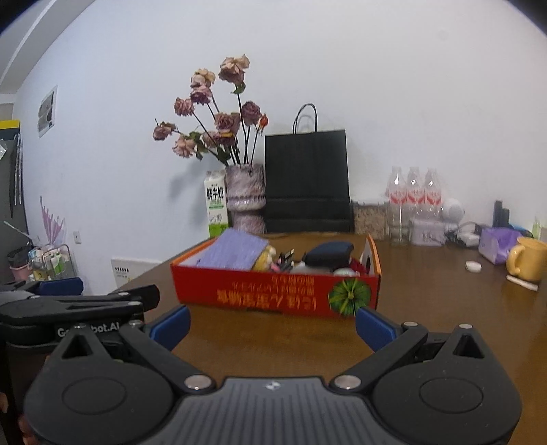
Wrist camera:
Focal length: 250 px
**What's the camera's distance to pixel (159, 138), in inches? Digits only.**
29.1

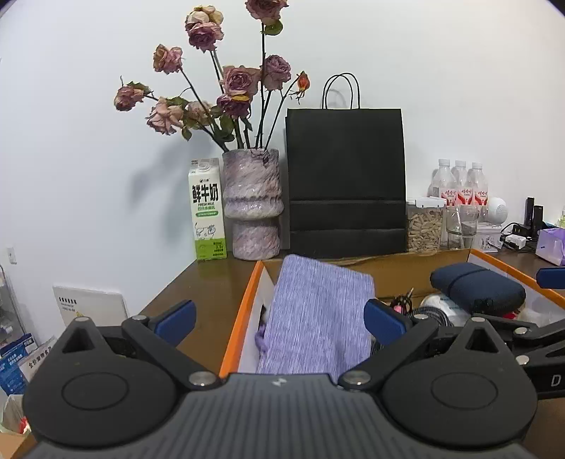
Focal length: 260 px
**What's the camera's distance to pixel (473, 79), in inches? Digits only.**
20.9

